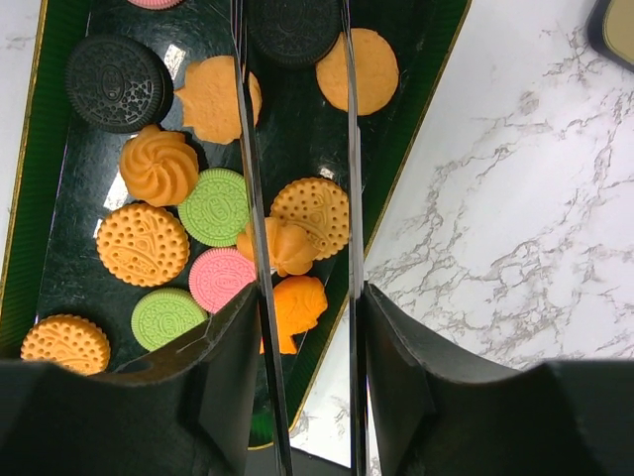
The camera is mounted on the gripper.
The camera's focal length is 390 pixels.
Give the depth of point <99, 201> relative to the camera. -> Its depth is about 8.4 inches.
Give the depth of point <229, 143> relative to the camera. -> Its depth is about 7.7 inches.
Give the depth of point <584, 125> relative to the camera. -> Its depth is about 9.2 inches.
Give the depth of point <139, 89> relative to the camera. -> Its depth is about 7.3 inches.
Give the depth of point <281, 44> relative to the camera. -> Its depth is about 7.4 inches.
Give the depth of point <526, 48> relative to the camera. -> Its depth is about 8.5 inches.
